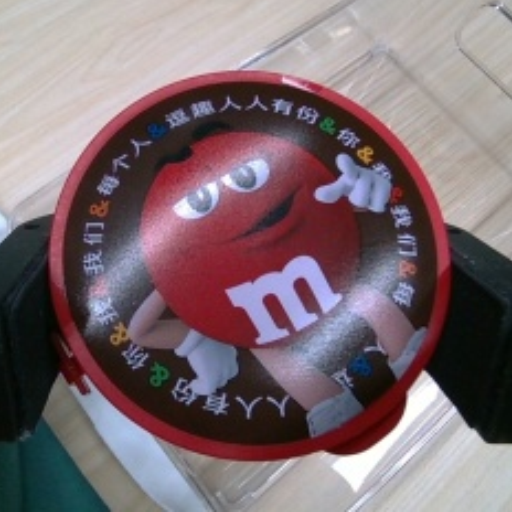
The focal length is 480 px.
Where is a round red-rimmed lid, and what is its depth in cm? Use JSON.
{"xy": [248, 250], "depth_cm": 8.4}
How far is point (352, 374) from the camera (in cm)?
8.0
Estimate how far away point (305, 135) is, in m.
0.089
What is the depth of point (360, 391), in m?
0.079
